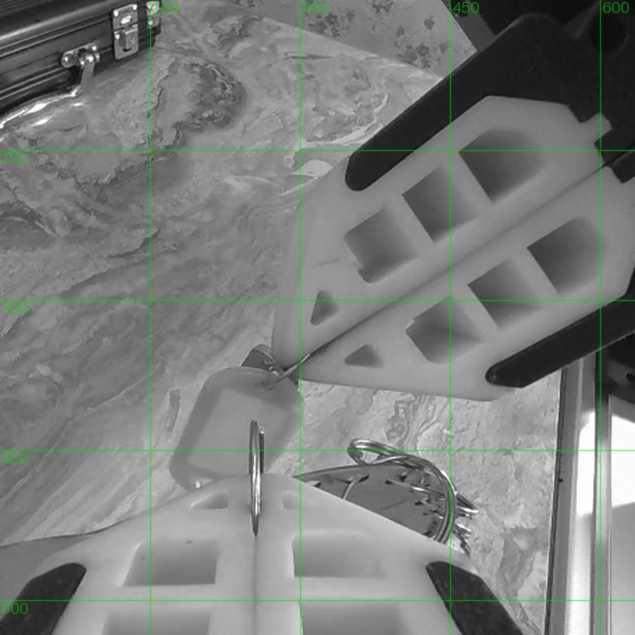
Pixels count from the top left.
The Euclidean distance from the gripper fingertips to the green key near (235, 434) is 2.0 cm.
